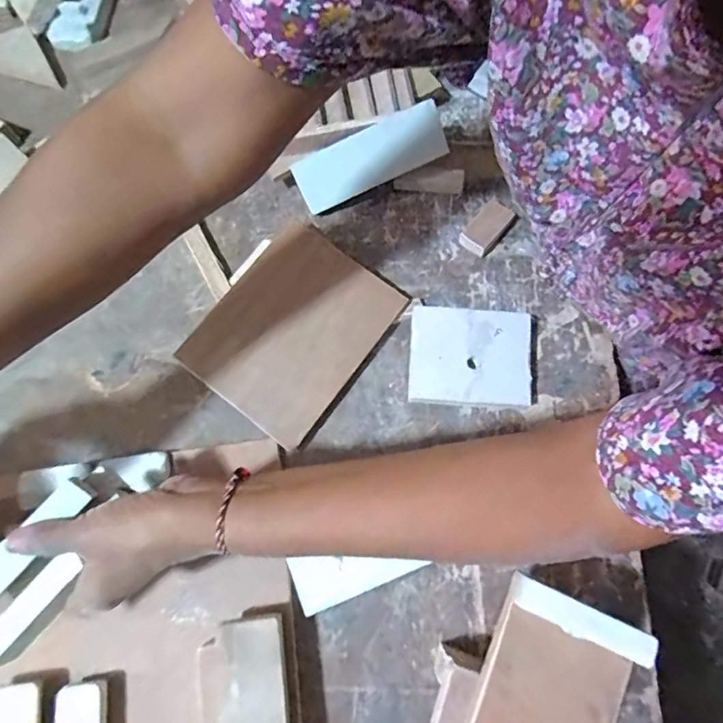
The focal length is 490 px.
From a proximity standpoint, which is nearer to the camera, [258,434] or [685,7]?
[685,7]

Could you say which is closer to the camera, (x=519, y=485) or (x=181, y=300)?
(x=519, y=485)

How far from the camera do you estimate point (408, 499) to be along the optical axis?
253mm

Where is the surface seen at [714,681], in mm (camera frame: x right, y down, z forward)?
(900, 815, 1238)

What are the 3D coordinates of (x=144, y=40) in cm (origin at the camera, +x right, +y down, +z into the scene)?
(-24.9, -36.8, 55.7)

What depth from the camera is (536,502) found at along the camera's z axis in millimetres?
236

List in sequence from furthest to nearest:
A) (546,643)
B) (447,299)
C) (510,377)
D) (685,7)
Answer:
(447,299) > (510,377) > (546,643) > (685,7)

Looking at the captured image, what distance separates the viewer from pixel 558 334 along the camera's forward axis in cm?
44.4

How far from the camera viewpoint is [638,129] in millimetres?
260

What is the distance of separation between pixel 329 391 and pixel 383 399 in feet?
0.161

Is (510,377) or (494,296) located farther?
(494,296)

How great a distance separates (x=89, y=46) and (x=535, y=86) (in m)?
0.535

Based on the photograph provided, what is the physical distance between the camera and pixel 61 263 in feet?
0.774

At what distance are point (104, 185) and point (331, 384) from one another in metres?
0.233

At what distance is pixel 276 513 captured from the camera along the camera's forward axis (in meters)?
0.255

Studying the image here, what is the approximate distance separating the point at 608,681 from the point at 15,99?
77.1 centimetres

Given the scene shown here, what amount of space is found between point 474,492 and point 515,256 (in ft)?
0.945

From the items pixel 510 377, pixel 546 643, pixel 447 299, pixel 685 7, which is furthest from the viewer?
pixel 447 299

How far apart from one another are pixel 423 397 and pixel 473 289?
120 millimetres

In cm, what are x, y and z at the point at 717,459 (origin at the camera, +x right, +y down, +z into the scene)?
(13.7, 3.8, 18.7)

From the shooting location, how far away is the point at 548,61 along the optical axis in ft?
0.819

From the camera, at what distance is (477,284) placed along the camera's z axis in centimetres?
45.9

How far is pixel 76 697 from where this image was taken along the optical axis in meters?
0.343
